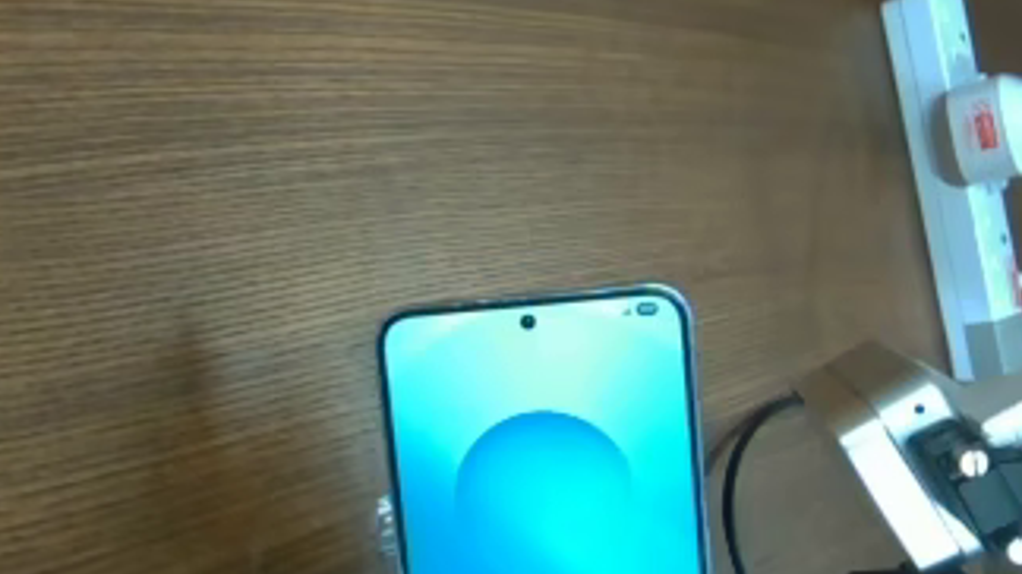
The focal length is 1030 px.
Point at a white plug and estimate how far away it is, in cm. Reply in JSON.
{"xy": [1001, 124], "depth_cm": 47.1}
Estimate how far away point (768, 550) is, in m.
0.39
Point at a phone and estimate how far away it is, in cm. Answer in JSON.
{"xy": [540, 389], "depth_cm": 19.6}
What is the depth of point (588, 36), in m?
0.36
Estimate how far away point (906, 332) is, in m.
0.49
